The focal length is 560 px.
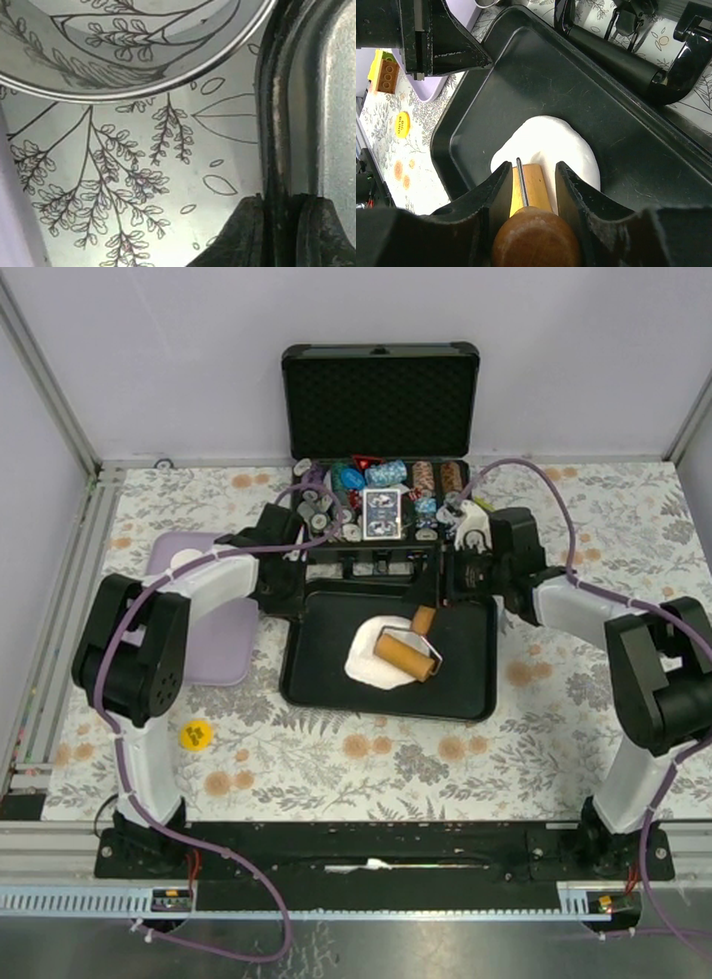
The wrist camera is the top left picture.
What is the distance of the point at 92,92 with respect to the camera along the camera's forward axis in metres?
0.113

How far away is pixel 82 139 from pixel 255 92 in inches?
1.81

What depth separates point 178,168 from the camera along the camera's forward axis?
15.1cm

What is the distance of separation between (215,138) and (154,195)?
0.078 feet

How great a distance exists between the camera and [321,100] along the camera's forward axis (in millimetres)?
139

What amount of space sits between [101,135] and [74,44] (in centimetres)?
2.4

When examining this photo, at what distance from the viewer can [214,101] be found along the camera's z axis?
0.467 ft

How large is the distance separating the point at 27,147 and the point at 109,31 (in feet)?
0.124

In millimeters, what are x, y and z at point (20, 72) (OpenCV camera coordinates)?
(-28, -11, 110)

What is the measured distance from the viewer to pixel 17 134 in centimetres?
15.0

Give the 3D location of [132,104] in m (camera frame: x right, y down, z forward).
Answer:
(-0.010, -0.007, 0.144)

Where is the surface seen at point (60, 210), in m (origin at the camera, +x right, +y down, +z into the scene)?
(-0.031, 0.021, 0.159)

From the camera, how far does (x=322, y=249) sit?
0.097 meters

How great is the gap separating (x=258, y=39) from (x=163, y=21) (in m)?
0.023

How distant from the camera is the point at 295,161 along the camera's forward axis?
0.141 metres

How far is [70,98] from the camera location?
107 mm

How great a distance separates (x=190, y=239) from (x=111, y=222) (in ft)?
0.073

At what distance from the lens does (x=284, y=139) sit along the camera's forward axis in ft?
0.427

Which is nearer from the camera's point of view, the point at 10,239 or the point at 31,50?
the point at 31,50
